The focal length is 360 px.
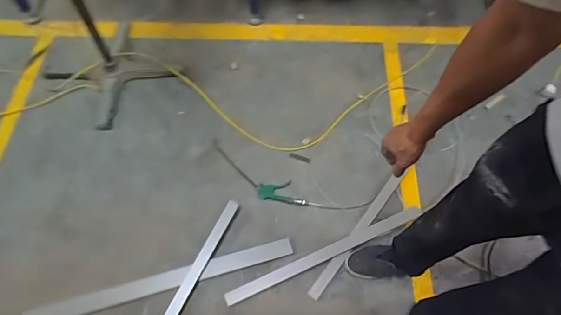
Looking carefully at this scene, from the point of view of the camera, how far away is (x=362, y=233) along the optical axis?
119.9 centimetres

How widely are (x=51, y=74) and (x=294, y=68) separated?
39.28 inches

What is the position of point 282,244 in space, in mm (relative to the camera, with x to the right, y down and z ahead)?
(4, 293, 1199)

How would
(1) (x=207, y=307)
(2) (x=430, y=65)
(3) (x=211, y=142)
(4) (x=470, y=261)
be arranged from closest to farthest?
(1) (x=207, y=307) < (4) (x=470, y=261) < (3) (x=211, y=142) < (2) (x=430, y=65)

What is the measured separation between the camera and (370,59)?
162.6 cm

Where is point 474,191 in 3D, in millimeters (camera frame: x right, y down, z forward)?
(352, 63, 681)

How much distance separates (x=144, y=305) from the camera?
3.550 ft

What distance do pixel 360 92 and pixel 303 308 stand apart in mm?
880

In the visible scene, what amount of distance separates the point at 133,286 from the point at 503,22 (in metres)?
1.141

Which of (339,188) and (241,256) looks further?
(339,188)

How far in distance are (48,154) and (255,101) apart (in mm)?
800

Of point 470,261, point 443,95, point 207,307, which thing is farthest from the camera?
point 470,261

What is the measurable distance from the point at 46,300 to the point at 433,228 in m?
1.131

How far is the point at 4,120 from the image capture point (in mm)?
1385

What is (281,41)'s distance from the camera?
65.80 inches

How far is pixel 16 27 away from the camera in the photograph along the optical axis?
165.6 cm

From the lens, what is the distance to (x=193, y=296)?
108.8 centimetres

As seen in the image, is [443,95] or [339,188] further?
[339,188]

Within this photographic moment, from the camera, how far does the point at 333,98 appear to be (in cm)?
150.5

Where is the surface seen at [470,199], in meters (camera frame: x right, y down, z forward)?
(0.351, 0.080, 0.692)

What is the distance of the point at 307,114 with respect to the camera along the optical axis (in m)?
1.466

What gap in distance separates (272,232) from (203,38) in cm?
95.9

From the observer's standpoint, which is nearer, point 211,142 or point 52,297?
point 52,297
